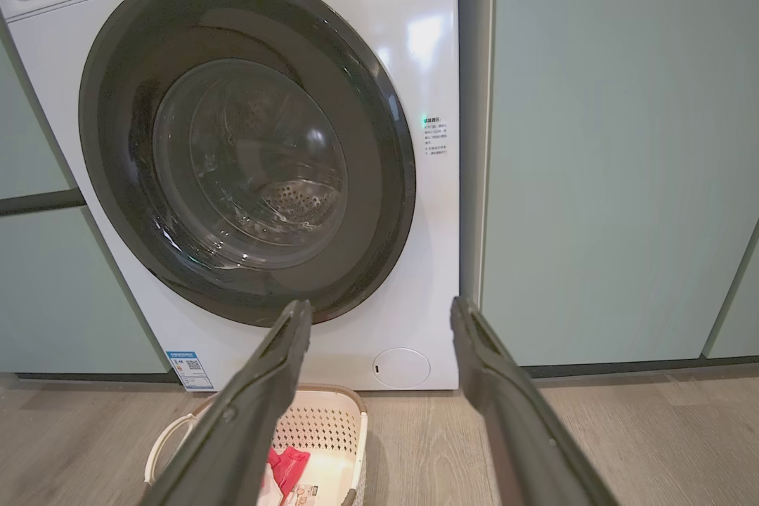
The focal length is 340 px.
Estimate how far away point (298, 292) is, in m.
0.56
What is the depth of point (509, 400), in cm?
7.0
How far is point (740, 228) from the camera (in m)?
0.50
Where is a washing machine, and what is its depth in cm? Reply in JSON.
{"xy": [251, 114], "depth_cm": 47.6}
